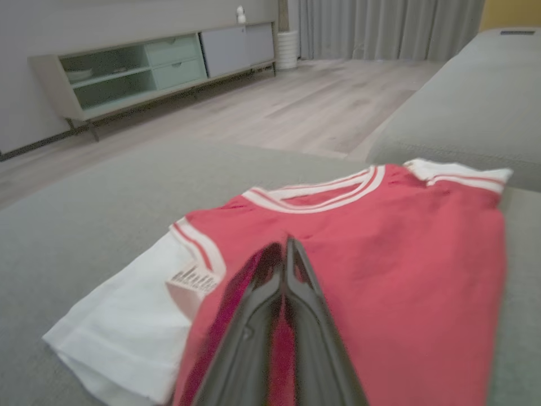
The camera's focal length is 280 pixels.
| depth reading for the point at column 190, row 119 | 6.5 ft |
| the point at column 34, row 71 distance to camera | 5.7 ft |
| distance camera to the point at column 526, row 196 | 0.8 ft |
